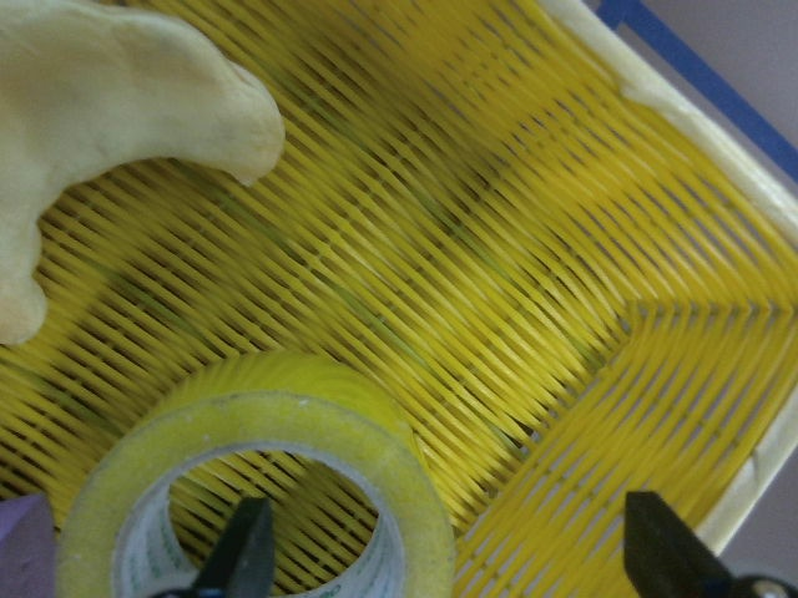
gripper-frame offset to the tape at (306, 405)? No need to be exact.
left: 4cm; up: 3cm; forward: 0cm
